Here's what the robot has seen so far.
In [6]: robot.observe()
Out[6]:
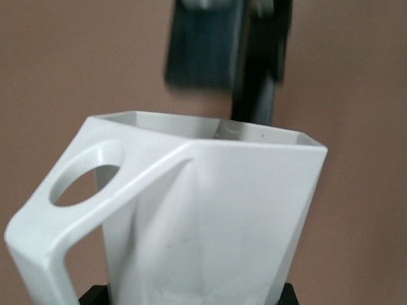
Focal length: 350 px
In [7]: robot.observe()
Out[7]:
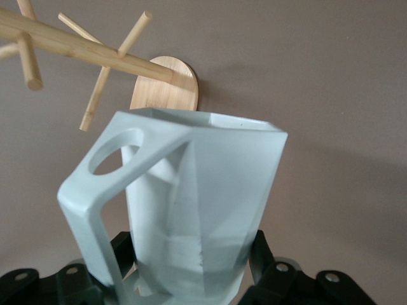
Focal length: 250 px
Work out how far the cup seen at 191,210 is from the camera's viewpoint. 10.6 centimetres.
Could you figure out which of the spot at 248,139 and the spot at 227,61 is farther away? The spot at 227,61.
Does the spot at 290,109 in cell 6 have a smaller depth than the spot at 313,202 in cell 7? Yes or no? No.
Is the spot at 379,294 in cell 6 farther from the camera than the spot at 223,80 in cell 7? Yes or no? Yes.
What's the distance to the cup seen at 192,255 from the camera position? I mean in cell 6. 10.4 centimetres.
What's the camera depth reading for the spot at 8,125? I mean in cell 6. 57.2 centimetres.
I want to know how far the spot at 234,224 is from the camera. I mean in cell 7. 11.7 centimetres.
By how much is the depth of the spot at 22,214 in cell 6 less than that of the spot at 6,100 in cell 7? 55.2 centimetres.
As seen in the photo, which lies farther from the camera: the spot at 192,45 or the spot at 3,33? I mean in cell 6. The spot at 3,33.
